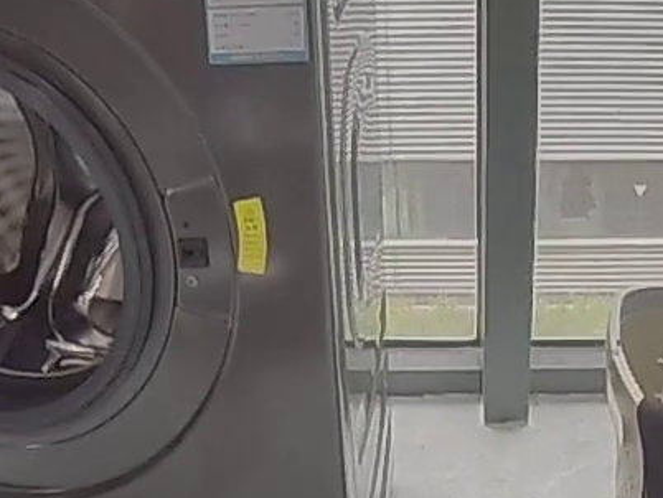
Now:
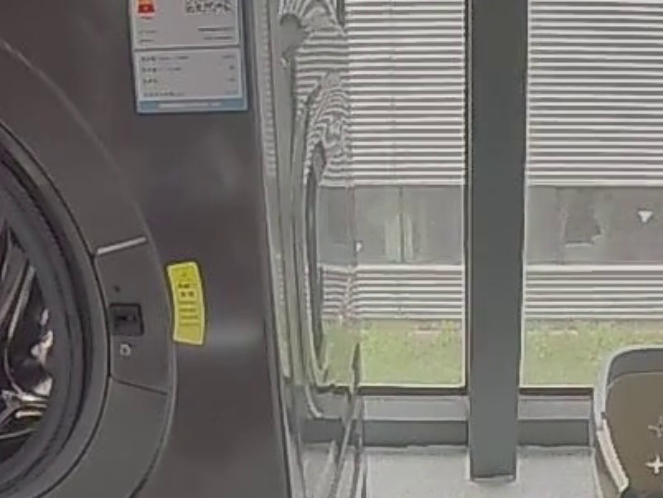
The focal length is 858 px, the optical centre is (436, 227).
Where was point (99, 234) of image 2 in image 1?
[170, 176]
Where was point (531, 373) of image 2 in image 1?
[542, 329]
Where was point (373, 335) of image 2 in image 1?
[389, 301]
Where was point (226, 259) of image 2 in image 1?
[285, 199]
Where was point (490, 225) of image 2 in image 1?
[502, 191]
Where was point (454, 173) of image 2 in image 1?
[463, 146]
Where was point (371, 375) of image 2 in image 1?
[393, 331]
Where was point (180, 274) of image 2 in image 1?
[246, 210]
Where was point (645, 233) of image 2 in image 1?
[648, 191]
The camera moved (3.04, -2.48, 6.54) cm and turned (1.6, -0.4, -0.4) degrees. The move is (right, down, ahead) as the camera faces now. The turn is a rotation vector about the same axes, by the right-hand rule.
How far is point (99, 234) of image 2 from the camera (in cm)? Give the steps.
Match in image 1: (170, 176)
Lens distortion: too large to triangulate
Depth by eye ≈ 51.8 cm
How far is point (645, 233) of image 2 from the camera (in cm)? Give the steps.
Match in image 1: (648, 191)
Lens distortion: small
Without the rotation = (648, 191) rotated by (-1.6, 0.4, 0.4) degrees = (654, 216)
Disparity in y = 216 - 233 = -17 px
Pixels from centre = 216 - 227 = -11 px
Depth = (focal length · move down - pixels from centre · move ahead) / disparity = (858 · (-2.48) - (-11) · 6.54) / (-17) = (-2127.84 - (-71.94)) / (-17) = -2055.9 / (-17) = 120.9 cm
